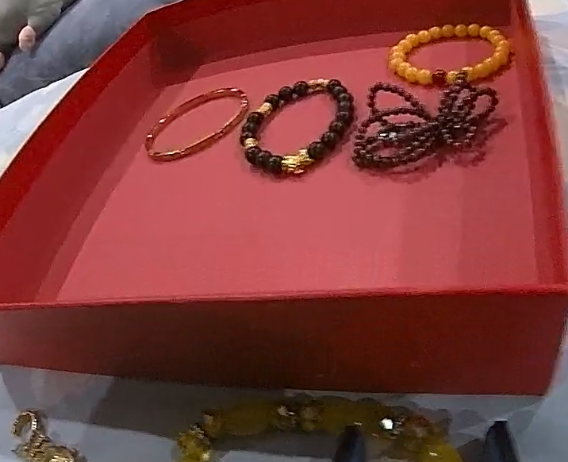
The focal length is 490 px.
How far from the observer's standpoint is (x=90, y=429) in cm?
16.1

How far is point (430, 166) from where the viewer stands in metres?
0.18

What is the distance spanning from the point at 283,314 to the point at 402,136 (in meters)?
0.11

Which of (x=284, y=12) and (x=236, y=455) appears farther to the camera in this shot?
(x=284, y=12)

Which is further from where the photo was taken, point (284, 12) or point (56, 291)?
point (284, 12)

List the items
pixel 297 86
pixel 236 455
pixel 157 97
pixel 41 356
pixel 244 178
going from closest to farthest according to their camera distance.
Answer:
1. pixel 236 455
2. pixel 41 356
3. pixel 244 178
4. pixel 297 86
5. pixel 157 97

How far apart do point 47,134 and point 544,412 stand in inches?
10.52

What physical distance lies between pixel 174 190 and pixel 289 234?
77 millimetres

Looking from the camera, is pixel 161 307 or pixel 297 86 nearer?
pixel 161 307

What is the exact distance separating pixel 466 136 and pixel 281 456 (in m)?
0.14

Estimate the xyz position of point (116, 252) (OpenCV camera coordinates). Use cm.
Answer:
(-7.9, 0.7, 22.1)

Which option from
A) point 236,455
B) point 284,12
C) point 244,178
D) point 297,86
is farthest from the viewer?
point 284,12

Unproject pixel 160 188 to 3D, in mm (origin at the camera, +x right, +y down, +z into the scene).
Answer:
(-63, -22, 243)

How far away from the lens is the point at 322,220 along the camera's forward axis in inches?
7.29

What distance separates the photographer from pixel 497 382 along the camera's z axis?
109 mm

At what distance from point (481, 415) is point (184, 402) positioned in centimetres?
9.3

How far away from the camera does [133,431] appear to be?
0.15 meters

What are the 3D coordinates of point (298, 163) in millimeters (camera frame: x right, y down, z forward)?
(5, -28, 207)

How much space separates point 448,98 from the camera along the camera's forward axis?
0.622 feet

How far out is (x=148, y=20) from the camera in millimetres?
319

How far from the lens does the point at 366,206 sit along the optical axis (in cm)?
18.2

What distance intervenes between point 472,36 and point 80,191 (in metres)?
0.23

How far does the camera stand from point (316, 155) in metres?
0.21
